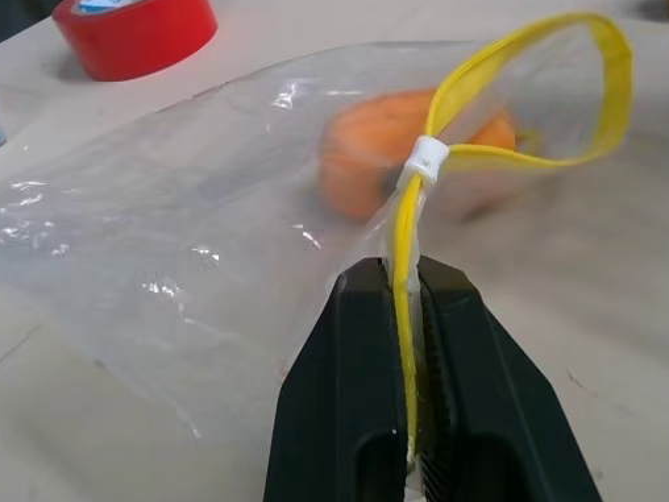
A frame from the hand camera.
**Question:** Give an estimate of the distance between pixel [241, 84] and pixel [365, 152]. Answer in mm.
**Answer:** 132 mm

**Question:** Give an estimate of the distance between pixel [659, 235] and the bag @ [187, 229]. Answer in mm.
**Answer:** 170 mm

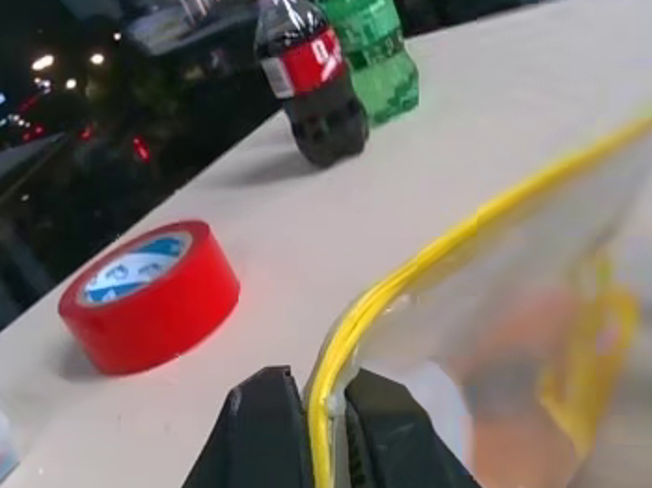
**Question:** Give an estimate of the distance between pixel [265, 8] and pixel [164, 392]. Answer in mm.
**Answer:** 281 mm

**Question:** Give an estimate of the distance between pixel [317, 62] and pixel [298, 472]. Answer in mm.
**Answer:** 478 mm

